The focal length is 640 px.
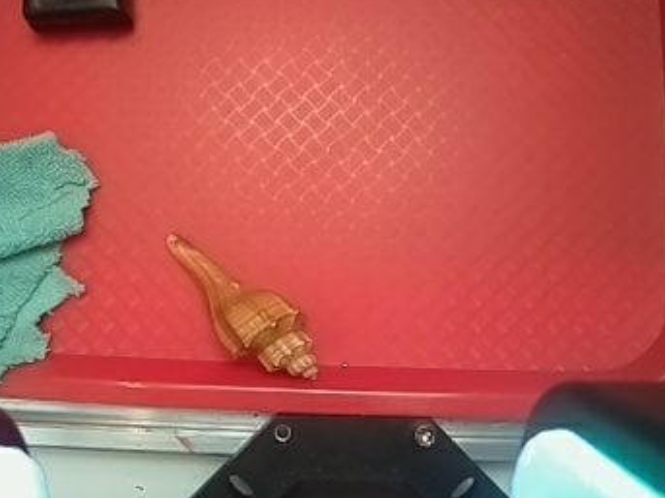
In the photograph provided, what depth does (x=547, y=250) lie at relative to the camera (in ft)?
1.06

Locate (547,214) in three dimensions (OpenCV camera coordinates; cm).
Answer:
(10.5, -1.7, 32.3)

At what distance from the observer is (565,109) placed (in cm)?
32.6

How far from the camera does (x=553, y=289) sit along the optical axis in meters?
0.32

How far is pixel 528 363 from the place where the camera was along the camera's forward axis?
31.6cm

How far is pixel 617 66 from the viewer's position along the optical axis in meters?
0.33

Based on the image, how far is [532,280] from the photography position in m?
0.32

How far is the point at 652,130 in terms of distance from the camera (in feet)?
1.08

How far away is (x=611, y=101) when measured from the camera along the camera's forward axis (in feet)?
1.08

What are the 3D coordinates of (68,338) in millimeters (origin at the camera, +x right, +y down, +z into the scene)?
(-125, 43, 296)

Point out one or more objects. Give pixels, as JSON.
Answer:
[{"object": "shell", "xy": [245, 312]}]
